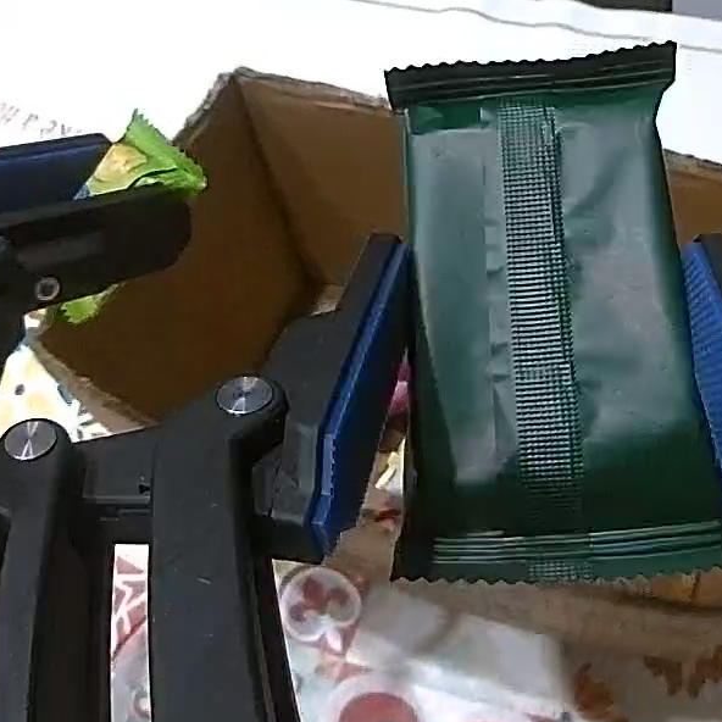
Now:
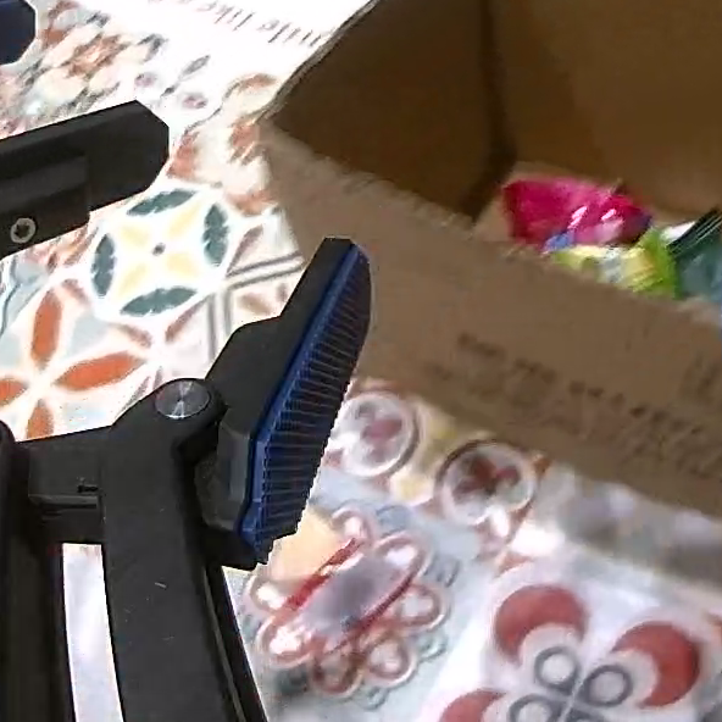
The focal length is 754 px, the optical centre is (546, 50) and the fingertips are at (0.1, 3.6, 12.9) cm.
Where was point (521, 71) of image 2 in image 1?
[306, 208]
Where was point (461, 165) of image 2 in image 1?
[267, 299]
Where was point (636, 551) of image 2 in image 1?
[457, 661]
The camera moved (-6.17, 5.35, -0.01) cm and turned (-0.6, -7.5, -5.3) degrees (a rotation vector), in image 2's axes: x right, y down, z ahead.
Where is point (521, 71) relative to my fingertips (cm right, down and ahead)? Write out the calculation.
Match in image 1: (306, 208)
Lens distortion: too large to triangulate
Depth ~ 34.8 cm
Right of the camera = (x - centre x) * depth / focal length = (521 - 546) * 34.8 / 754 = -1.2 cm
Down from the camera = (y - centre y) * depth / focal length = (71 - 50) * 34.8 / 754 = 1.0 cm
Offset = (right, down, depth) - fingertips = (-1.2, 1.0, 34.8) - (0.1, 3.6, 12.9) = (-1.3, -2.6, 21.9) cm
Between the fingers? no
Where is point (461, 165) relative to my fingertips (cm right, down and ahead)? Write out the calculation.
Match in image 1: (267, 299)
Lens distortion: too large to triangulate
Depth ~ 35.0 cm
Right of the camera = (x - centre x) * depth / focal length = (461 - 546) * 35.0 / 754 = -3.9 cm
Down from the camera = (y - centre y) * depth / focal length = (165 - 50) * 35.0 / 754 = 5.3 cm
Offset = (right, down, depth) - fingertips = (-3.9, 5.3, 35.0) - (0.1, 3.6, 12.9) = (-4.0, 1.7, 22.1) cm
Between the fingers? no
